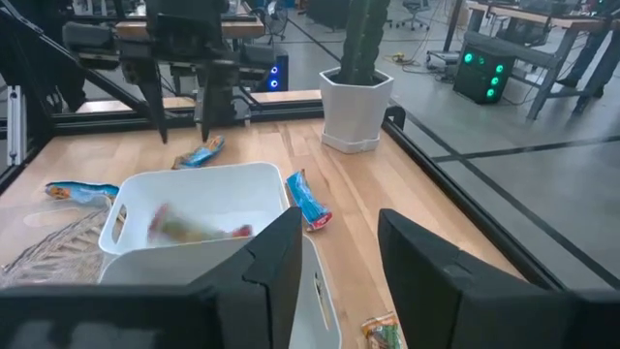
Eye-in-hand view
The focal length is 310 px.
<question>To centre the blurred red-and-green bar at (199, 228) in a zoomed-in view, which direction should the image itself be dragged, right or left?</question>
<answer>right</answer>
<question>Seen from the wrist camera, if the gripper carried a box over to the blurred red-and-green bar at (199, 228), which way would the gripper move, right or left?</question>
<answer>left</answer>
